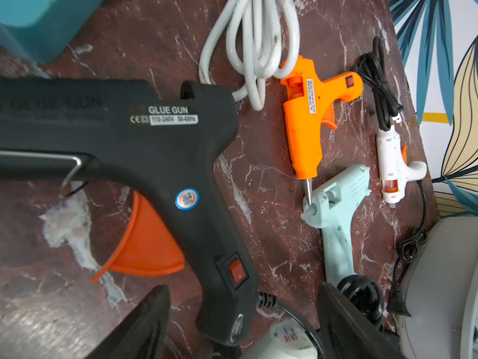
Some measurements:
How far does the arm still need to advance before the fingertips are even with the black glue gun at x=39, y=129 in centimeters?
1.6
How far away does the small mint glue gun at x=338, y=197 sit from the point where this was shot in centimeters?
20.9
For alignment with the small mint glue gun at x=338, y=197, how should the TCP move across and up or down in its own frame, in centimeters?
right by 9.8; down by 2.3
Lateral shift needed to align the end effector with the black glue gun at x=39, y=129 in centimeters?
left by 8.0
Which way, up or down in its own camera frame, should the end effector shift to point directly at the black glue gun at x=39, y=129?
up
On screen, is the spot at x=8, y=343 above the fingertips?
no
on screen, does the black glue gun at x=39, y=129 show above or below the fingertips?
above
